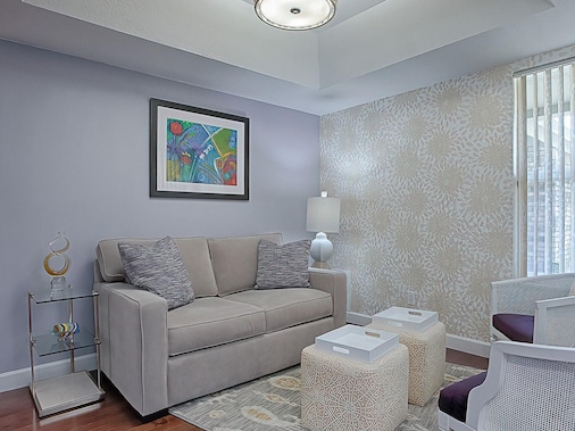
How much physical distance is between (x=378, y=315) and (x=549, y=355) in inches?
59.5

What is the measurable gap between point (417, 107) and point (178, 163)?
7.29 ft

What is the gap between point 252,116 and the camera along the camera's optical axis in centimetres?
408

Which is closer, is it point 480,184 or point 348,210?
point 480,184

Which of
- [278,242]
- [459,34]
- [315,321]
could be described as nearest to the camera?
[459,34]

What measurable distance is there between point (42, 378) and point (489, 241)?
11.4 feet

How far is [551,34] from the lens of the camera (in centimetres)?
253

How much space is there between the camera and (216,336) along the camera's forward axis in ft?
8.19

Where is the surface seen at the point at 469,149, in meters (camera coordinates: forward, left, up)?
(3.24, -1.53, 0.55)

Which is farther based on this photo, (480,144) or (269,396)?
(480,144)

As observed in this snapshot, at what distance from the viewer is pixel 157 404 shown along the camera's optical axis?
2.27m

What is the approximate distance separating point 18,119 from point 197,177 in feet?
4.36

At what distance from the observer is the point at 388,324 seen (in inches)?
99.3

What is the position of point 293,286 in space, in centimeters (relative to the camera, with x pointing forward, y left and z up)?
(344, -6, -61)

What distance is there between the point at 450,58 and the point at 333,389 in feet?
8.08

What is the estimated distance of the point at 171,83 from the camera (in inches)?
138

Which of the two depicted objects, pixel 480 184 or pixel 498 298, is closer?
pixel 498 298

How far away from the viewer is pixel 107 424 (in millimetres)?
2271

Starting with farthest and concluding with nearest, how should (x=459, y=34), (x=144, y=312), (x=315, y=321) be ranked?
(x=315, y=321) > (x=459, y=34) > (x=144, y=312)

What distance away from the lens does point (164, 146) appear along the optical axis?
11.3 feet

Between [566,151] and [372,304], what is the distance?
222cm

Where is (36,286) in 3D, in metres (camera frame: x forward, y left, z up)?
(2.89, 1.74, -0.49)

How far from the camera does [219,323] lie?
253 centimetres
